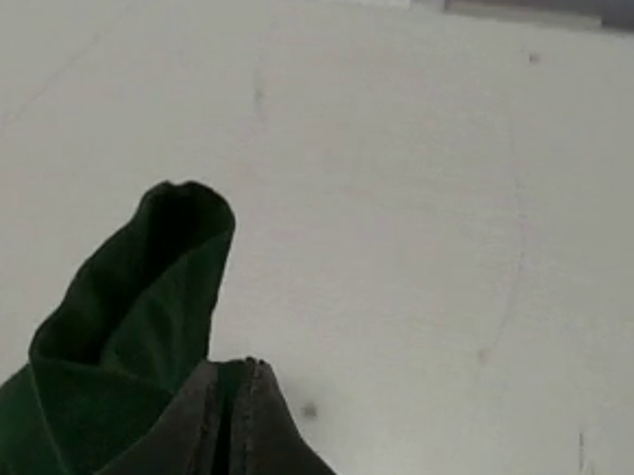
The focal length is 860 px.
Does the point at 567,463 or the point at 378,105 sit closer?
the point at 567,463

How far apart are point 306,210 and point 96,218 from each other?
9.6cm

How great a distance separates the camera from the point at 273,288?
36.6 centimetres

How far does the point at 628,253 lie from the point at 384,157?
0.373 feet

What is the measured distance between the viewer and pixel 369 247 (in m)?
0.374

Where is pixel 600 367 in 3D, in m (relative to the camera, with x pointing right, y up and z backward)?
(0.112, -0.052, -0.343)

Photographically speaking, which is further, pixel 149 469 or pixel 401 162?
pixel 401 162

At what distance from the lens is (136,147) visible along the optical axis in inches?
16.02

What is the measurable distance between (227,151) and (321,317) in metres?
0.096

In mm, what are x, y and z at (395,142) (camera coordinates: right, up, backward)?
(36, 43, -401)

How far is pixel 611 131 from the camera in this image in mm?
399

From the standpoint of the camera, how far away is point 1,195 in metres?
0.397

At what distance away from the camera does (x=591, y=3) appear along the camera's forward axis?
1.464ft

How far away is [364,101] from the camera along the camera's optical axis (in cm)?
41.4

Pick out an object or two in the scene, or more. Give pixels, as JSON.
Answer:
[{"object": "green sleeve", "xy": [118, 332]}]

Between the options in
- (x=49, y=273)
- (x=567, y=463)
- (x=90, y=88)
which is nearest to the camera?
(x=567, y=463)

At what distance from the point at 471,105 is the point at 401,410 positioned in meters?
0.154

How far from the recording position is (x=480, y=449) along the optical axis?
0.328 m
